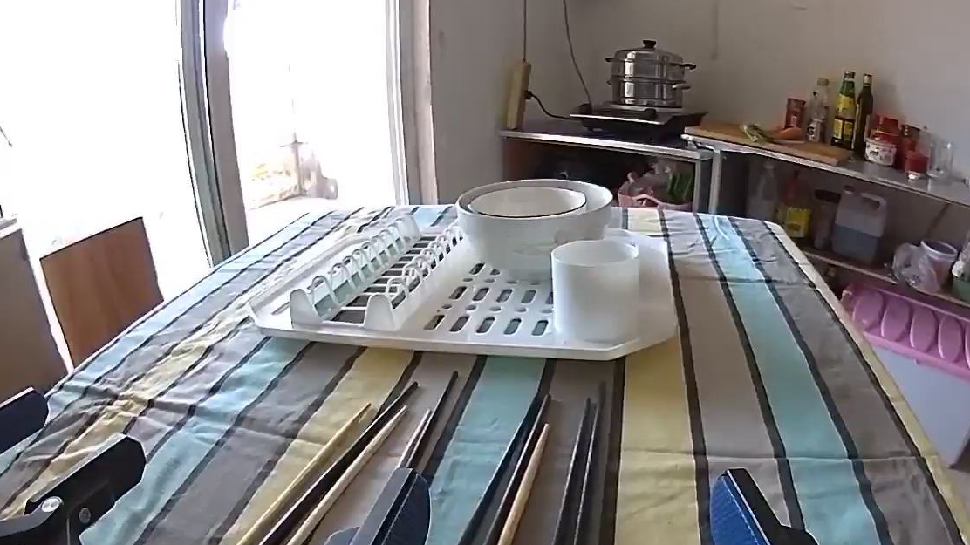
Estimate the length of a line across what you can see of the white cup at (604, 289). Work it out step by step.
Real size ≈ 6.5 cm
Edges: (552, 289), (639, 289)
Size in the image = 639 - 552 = 87 px
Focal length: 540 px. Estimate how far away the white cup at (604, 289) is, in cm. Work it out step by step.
Depth = focal length * real size / size in the image = 540 * 6.5 / 87 = 40.3 cm
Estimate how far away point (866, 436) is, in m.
0.321
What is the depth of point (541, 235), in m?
0.467
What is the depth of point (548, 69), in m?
1.742
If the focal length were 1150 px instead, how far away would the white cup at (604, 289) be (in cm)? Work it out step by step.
Depth = focal length * real size / size in the image = 1150 * 6.5 / 87 = 85.9 cm
